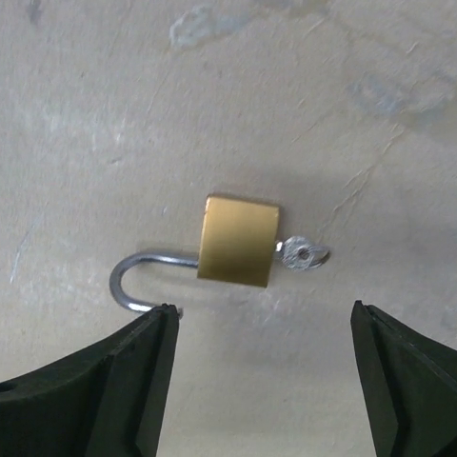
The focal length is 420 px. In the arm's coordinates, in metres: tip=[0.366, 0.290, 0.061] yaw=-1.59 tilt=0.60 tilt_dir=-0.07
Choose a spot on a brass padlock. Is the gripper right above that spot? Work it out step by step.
Brass padlock: pixel (239, 247)
Spot straight below the gripper: (264, 278)
Gap right in the image ≈ -0.010 m
Gap up in the image ≈ 0.015 m
Image right, in the arm's axes = (cos(yaw), sin(yaw)) = (cos(-1.59), sin(-1.59)) = (-0.019, -1.000)
Image up, in the arm's axes = (-sin(yaw), cos(yaw)) = (1.000, -0.019)
Move = gap right × image right + gap up × image up = -0.010 × (-0.019, -1.000) + 0.015 × (1.000, -0.019) = (0.015, 0.010) m
Target = tip + move = (0.366, 0.290) + (0.015, 0.010) = (0.381, 0.300) m
Length of the move = √(0.015² + 0.010²) = 0.018 m
Lined up (within 0.02 m)? 0.018 < 0.02, so yes
